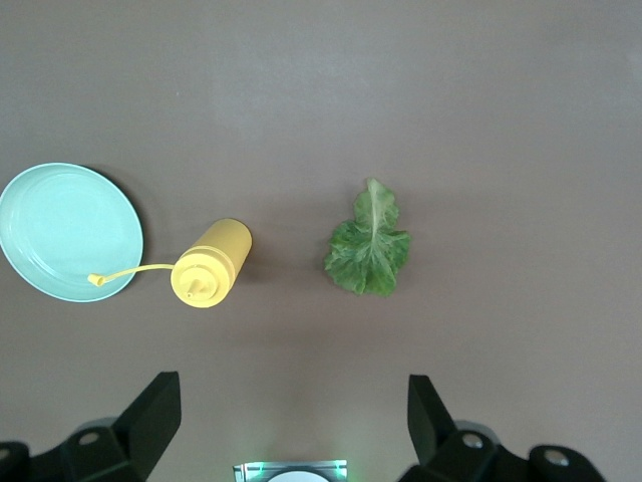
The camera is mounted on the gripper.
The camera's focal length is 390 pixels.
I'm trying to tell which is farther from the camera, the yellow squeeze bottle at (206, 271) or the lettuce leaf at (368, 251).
The lettuce leaf.
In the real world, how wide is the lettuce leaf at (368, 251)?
109 mm.
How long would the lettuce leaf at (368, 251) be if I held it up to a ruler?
152 mm.
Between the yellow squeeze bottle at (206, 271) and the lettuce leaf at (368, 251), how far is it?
241 mm.
